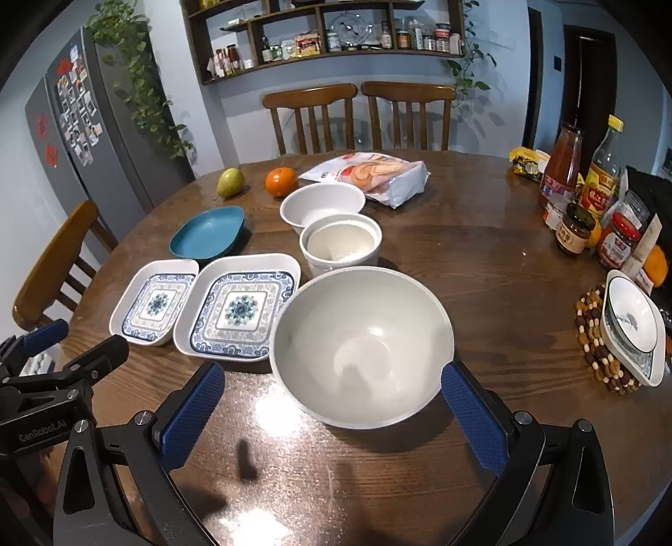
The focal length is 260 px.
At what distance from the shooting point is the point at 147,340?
0.274 m

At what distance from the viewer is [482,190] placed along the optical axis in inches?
16.40

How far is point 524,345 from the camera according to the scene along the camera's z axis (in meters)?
0.215

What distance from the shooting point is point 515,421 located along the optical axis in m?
0.060

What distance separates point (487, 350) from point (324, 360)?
16.3 cm

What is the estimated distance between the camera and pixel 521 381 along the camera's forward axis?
0.191 m

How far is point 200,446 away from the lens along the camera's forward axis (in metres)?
0.189

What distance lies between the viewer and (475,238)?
0.327m

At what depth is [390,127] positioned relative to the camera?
1085mm

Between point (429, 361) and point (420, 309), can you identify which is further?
point (420, 309)

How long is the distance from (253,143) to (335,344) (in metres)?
1.483

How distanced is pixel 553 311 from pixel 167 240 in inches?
25.39

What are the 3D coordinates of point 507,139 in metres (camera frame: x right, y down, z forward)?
(1.018, -0.866, 1.076)

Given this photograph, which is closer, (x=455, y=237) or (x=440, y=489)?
(x=440, y=489)

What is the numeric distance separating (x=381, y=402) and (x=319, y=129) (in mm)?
1262

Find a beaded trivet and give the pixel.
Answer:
(592, 342)

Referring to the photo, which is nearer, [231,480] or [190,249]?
[231,480]

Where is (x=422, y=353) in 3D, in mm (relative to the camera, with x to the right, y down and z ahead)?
(75, 56, 206)
